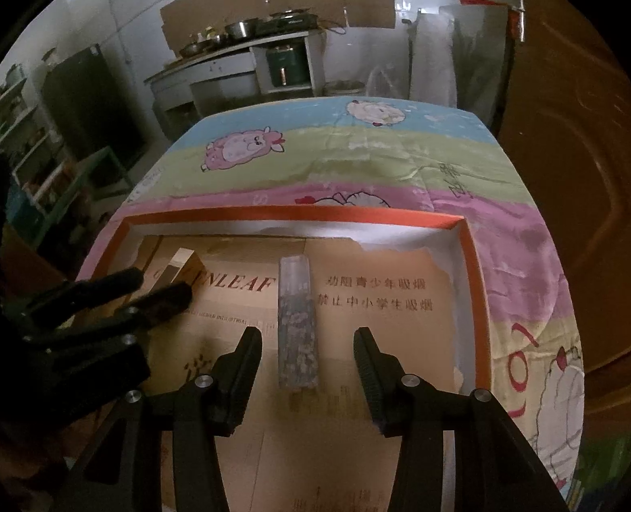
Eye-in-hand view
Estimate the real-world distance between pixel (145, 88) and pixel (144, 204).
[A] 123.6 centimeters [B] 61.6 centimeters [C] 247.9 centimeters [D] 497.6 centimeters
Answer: C
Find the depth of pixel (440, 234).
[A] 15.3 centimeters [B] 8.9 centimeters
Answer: A
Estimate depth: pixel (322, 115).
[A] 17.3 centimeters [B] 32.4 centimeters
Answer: B
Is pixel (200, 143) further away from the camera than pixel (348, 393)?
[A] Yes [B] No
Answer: A
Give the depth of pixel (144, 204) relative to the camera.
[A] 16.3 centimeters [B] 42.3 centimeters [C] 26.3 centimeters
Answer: C
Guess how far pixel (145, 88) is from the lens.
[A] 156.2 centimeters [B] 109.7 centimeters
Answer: A
